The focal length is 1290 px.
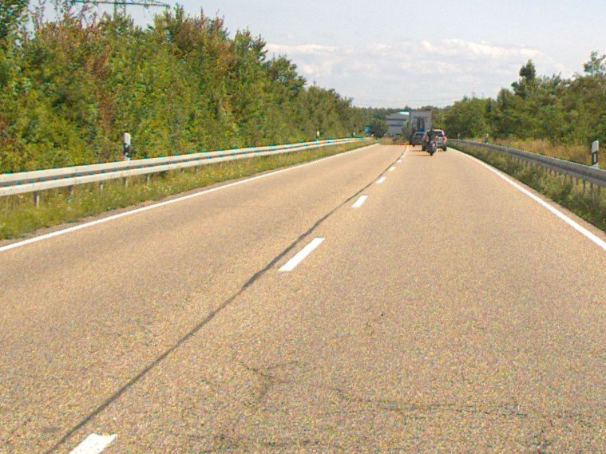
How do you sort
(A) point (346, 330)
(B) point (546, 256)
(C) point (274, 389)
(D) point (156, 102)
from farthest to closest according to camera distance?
(D) point (156, 102) → (B) point (546, 256) → (A) point (346, 330) → (C) point (274, 389)

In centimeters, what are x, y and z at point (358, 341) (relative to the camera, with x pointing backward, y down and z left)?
(-938, 78, -40)

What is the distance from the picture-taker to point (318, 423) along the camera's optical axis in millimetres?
6894

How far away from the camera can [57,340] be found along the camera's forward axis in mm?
9692

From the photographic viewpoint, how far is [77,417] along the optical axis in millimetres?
7186

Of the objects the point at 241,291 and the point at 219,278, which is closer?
the point at 241,291

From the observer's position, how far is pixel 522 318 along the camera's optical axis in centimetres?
1029

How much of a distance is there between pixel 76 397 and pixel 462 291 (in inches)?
202

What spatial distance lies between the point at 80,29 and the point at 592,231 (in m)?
23.1

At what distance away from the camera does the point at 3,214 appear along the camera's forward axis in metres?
19.2

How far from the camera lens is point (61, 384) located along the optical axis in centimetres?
812

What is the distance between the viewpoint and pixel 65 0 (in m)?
39.3

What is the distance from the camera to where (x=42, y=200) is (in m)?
21.8

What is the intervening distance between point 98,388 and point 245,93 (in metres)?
55.1

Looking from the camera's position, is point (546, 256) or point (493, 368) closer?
point (493, 368)

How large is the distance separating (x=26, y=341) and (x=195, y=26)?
50.1 metres

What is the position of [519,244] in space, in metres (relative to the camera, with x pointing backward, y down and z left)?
(-16.83, 0.23, -2.83)

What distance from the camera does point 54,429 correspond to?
6896 mm

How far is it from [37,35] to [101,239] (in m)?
22.3

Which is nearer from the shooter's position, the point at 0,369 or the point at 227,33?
the point at 0,369

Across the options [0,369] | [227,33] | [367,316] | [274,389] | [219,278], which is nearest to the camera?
[274,389]

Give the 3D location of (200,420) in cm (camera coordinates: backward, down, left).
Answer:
(-692, 95, 52)

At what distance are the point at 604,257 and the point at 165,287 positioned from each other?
5339 mm
